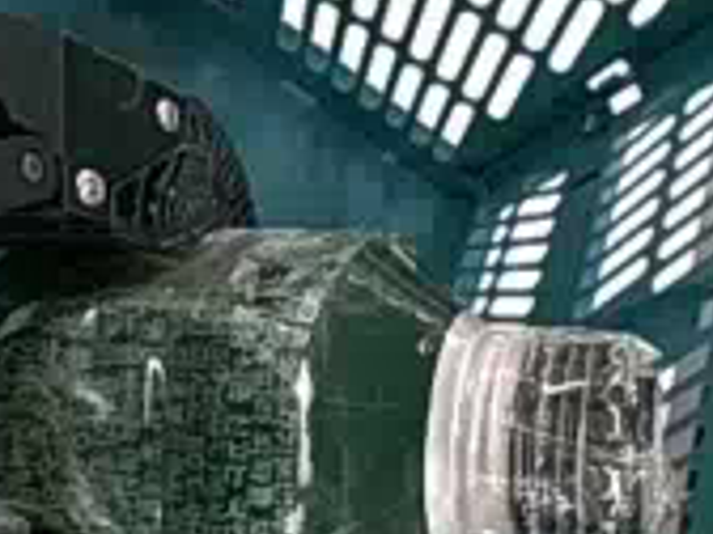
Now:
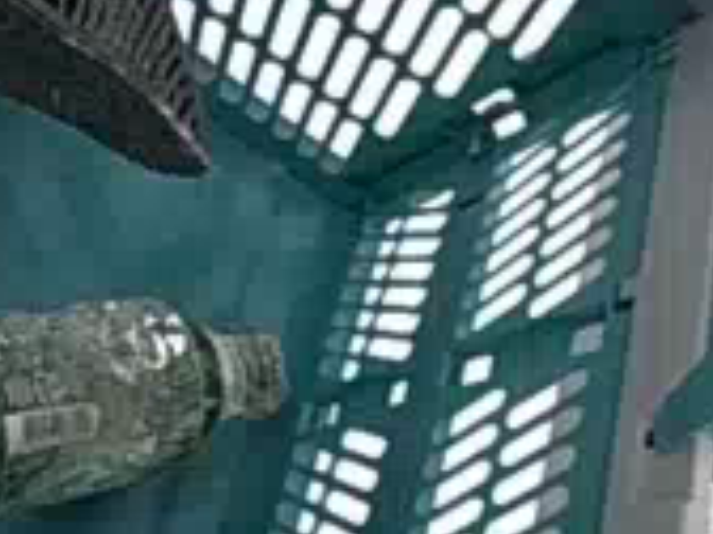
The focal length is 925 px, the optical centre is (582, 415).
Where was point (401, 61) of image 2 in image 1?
[513, 36]
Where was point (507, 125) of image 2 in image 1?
[622, 99]
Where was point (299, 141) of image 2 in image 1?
[410, 129]
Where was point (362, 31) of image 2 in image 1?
[475, 6]
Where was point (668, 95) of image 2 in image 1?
out of view
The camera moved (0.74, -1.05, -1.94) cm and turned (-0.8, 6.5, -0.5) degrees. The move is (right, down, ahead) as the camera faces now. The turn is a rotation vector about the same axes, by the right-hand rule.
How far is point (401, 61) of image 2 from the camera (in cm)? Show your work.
Match in image 1: (513, 36)
Lens distortion: small
With the camera's turn undone = (513, 36) rotated by (0.8, -6.5, 0.5) degrees = (409, 14)
Shift in y = 14 - 61 = -47 px
Pixels from centre = 14 - 415 = -401 px
Depth = (focal length * move down - pixels from centre * move ahead) / shift = (925 * (-1.05) - (-401) * (-1.94)) / (-47) = (-971.25 - 777.94) / (-47) = -1749.19 / (-47) = 37.2 cm
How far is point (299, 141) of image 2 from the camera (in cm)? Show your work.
Match in image 1: (410, 129)
Lens distortion: small
With the camera's turn undone = (410, 129) rotated by (0.8, -6.5, 0.5) degrees = (300, 104)
Shift in y = 104 - 141 = -37 px
Pixels from centre = 104 - 415 = -311 px
Depth = (focal length * move down - pixels from centre * move ahead) / shift = (925 * (-1.05) - (-311) * (-1.94)) / (-37) = (-971.25 - 603.34) / (-37) = -1574.59 / (-37) = 42.6 cm
